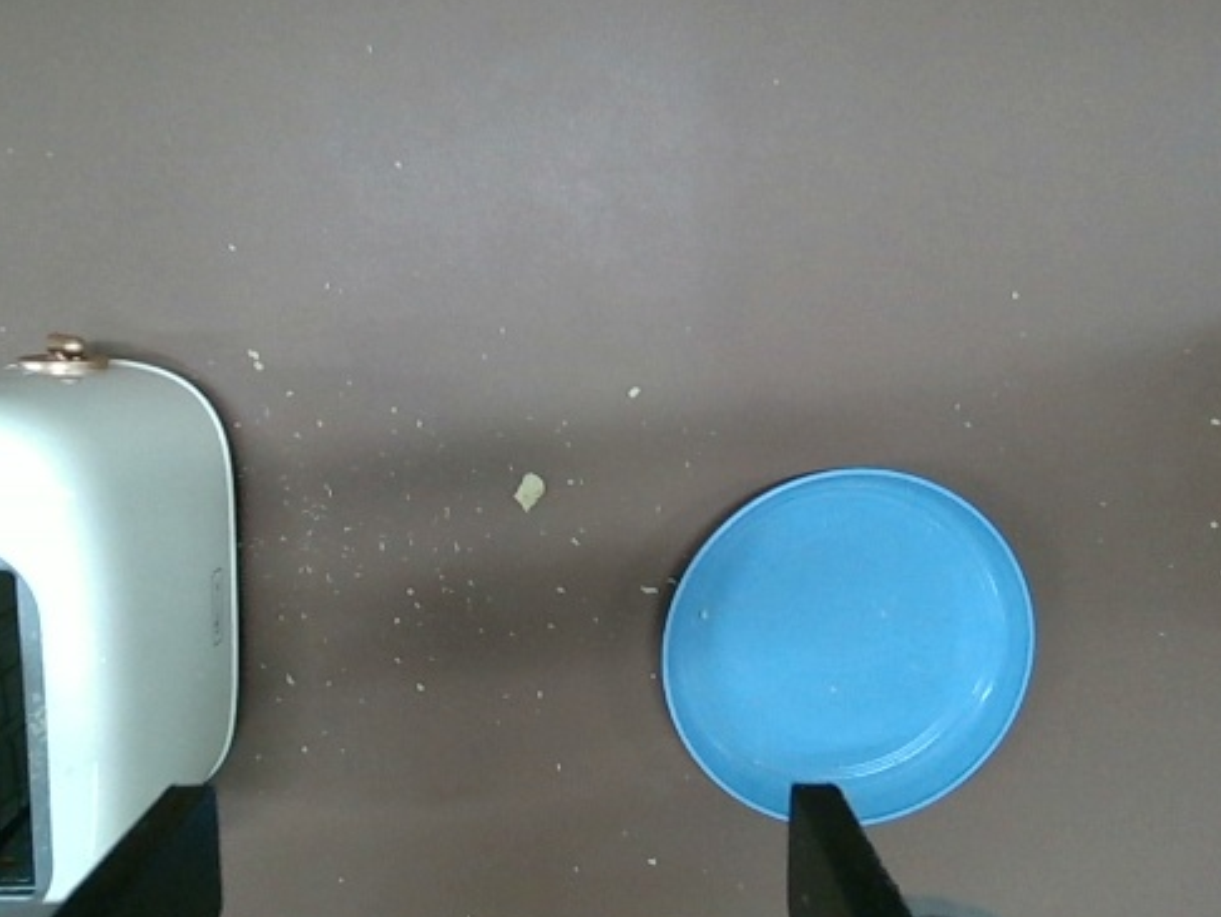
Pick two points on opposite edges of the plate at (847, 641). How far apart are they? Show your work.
Real size: about 19.6 cm
Edges: (664, 646), (1031, 646)
Size in the image = 1031 - 664 = 367 px
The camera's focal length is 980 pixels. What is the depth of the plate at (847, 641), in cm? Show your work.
Distance = focal length * real size / size in the image = 980 * 19.6 / 367 = 52.3 cm
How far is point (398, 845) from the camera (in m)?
0.543
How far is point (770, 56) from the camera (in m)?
0.482
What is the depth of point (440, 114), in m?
0.481
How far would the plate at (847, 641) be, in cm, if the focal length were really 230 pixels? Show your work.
Distance = focal length * real size / size in the image = 230 * 19.6 / 367 = 12.3 cm
